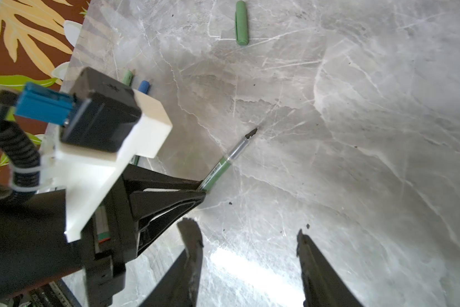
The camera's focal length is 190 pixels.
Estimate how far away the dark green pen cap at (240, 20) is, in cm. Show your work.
Real span ≈ 6.1 cm
Edges: (240, 0), (242, 45)
Span in the image = sqrt((242 - 240)^2 + (45 - 0)^2) = 45 px
Depth = focal length * real span / span in the image = 190 * 6.1 / 45 = 25.8 cm
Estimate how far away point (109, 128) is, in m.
0.096
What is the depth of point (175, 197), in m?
0.172
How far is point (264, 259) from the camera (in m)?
0.180
